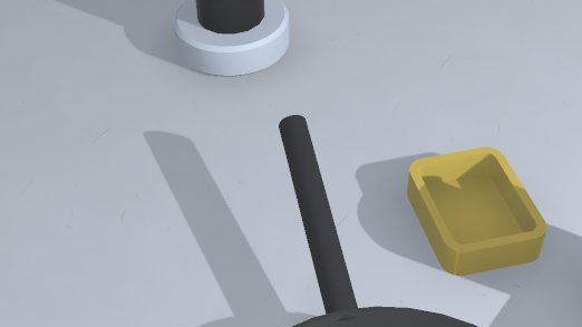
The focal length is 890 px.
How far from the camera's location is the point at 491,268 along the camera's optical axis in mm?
665

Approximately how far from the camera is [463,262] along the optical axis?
653mm

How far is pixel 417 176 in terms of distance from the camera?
0.700 meters

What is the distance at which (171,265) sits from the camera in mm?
674

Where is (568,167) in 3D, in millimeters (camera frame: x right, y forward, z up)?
(227, 743, -3)

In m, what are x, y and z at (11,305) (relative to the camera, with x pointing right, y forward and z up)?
(-0.205, 0.649, -0.104)

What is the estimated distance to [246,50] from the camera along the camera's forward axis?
0.818 m

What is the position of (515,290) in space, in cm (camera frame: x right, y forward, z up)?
(16.1, 65.3, -9.1)

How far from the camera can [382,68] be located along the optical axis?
844 mm

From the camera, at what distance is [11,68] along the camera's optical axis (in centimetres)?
85.6

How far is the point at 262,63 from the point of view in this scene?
83.5cm

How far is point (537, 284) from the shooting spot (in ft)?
2.156
